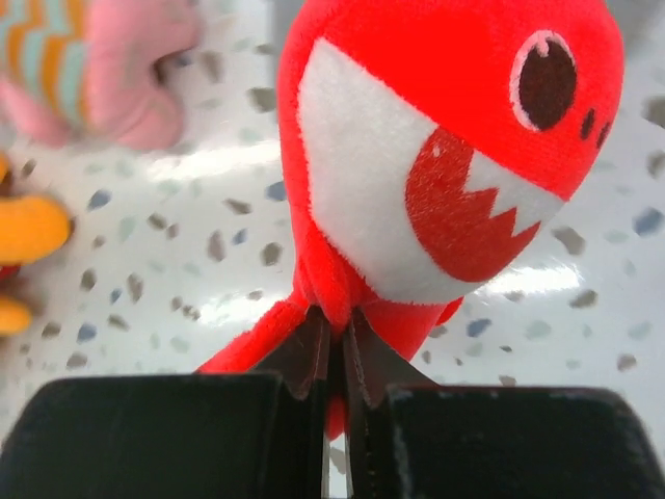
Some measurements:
[INFO] the surface at (67, 444) depth (from camera): 31 mm.
[INFO] the surface at (153, 480) distance from lens: 29 mm.
[INFO] closer to viewer the surface at (285, 311) vs the surface at (441, 102): The surface at (441, 102).
